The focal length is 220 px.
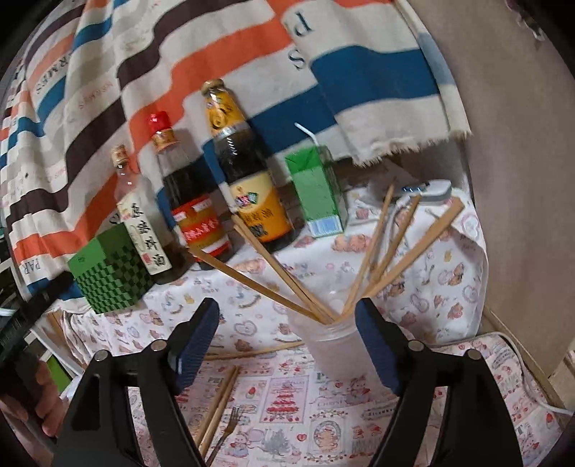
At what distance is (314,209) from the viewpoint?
259 mm

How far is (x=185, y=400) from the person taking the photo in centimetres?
24.7

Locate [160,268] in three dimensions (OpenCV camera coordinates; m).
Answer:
(-0.212, 0.045, 0.323)

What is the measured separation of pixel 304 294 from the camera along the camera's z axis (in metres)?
0.249

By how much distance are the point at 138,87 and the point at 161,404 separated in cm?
43.5

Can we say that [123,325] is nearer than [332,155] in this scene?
No

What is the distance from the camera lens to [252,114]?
0.872 ft

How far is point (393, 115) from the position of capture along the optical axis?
0.165 metres

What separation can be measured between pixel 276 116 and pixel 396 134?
6.64 inches

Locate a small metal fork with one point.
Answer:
[228, 431]

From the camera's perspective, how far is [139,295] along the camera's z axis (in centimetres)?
31.1

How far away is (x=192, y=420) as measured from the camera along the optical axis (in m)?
0.208

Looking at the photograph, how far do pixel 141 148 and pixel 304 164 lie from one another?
27.2cm

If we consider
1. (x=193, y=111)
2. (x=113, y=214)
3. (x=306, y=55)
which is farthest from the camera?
(x=113, y=214)

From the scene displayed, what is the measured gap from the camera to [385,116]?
0.542 ft

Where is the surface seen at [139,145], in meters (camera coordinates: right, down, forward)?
(-0.245, -0.161, 0.279)

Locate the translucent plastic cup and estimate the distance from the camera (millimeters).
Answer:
(334, 348), 196 millimeters

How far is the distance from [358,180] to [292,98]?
0.172m
